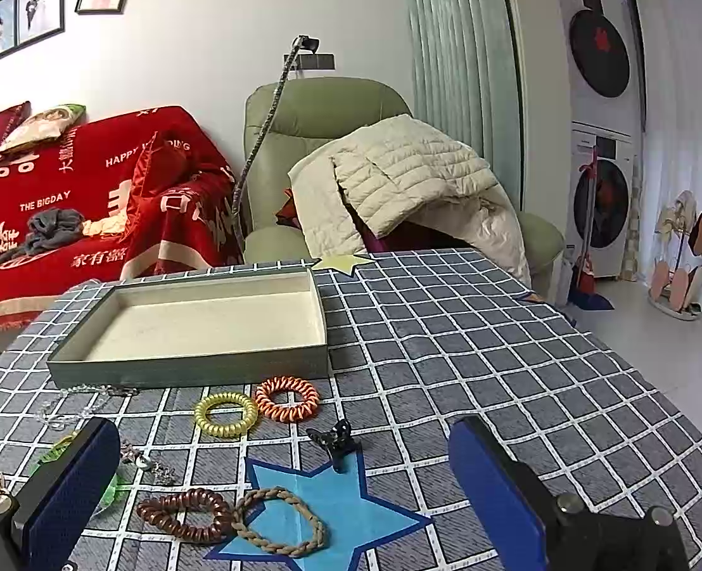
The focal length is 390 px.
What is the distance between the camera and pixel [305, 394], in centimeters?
32.5 cm
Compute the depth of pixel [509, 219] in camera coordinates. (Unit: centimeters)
100.8 cm
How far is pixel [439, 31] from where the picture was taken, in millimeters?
1496 mm
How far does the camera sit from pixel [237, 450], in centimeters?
26.9 cm
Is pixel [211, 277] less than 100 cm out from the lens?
yes
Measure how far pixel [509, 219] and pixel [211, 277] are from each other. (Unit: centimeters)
81.8 cm
